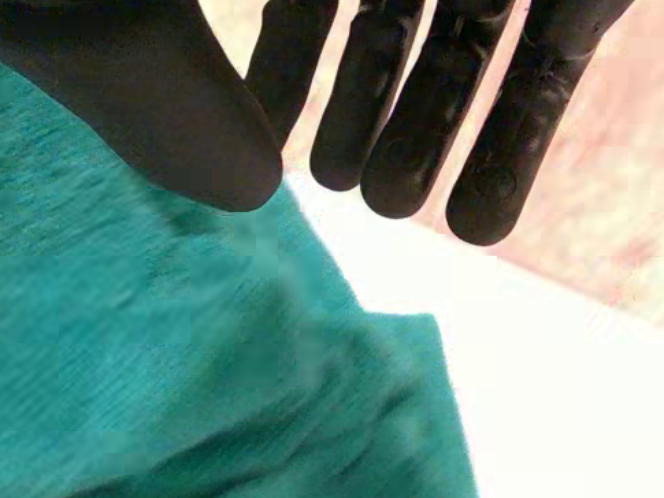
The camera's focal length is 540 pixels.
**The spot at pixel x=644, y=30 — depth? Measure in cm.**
51.9 cm

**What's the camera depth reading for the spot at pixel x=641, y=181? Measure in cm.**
55.0 cm

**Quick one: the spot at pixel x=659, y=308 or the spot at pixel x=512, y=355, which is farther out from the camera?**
the spot at pixel x=659, y=308

